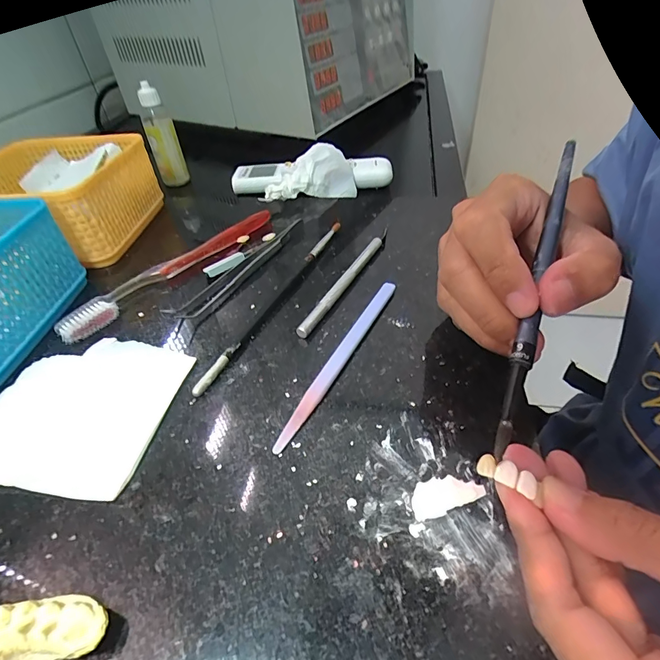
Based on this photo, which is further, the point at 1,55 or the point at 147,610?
the point at 1,55

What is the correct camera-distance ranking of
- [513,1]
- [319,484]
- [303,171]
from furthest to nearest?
[513,1]
[303,171]
[319,484]

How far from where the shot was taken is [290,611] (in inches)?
5.62

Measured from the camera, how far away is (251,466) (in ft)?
0.608

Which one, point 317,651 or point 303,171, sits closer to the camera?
point 317,651

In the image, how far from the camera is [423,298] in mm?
262

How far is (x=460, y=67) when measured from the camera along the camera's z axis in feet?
2.887

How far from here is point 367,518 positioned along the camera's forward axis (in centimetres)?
16.4

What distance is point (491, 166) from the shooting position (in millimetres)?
1038

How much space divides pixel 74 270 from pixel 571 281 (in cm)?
31.4

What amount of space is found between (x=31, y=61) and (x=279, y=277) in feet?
1.548

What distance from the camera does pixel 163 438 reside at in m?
0.200

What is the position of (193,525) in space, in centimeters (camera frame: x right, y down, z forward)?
(-5.8, 8.3, 16.7)

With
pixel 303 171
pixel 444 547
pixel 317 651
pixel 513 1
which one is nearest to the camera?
pixel 317 651

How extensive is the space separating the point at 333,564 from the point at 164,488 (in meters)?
0.084

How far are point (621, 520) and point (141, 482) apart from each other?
19.1 centimetres

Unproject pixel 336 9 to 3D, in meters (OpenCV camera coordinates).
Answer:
(0.008, -0.394, 0.485)

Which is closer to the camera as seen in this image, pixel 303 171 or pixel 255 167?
pixel 303 171

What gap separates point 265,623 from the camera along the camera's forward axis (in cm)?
14.1

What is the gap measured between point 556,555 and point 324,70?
1.771 feet

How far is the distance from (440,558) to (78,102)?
77.1cm

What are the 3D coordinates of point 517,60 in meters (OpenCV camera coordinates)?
(0.425, -0.608, 0.890)

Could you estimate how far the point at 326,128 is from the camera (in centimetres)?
50.8
